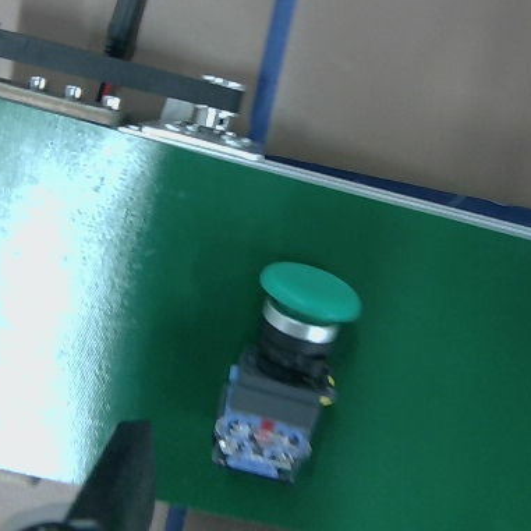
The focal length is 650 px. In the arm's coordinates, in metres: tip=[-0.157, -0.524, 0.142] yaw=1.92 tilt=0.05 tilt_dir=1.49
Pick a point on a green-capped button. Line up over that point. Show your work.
Green-capped button: pixel (312, 294)
Going straight down, the gripper lands at: (318, 323)
Offset right in the image ≈ -0.002 m
Offset up in the image ≈ 0.010 m
Image right, in the arm's axes = (cos(yaw), sin(yaw)) = (cos(1.92), sin(1.92)) = (-0.342, 0.940)
Image up, in the arm's axes = (-sin(yaw), cos(yaw)) = (-0.940, -0.342)
Move = offset right × image right + offset up × image up = -0.002 × (-0.342, 0.940) + 0.010 × (-0.940, -0.342) = (-0.009, -0.005) m
Goal = tip + move = (-0.157, -0.524) + (-0.009, -0.005) = (-0.166, -0.529) m
Length of the move = √((-0.009)² + (-0.005)²) = 0.010 m
Lined up to begin with (within 0.02 m)? 0.010 < 0.02, so yes
